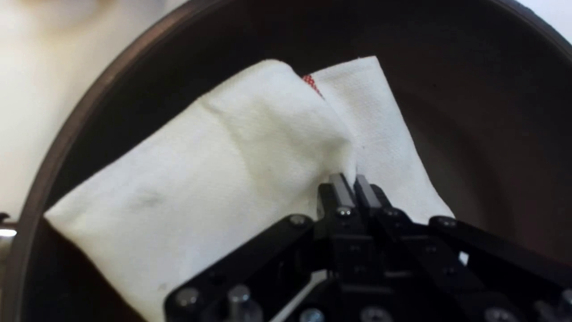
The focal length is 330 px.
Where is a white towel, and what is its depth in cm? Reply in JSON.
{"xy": [227, 171], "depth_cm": 16.4}
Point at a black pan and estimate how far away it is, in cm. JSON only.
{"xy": [475, 61], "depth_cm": 19.2}
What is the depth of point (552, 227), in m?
0.207
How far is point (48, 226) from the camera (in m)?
0.136
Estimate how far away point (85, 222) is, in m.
0.140
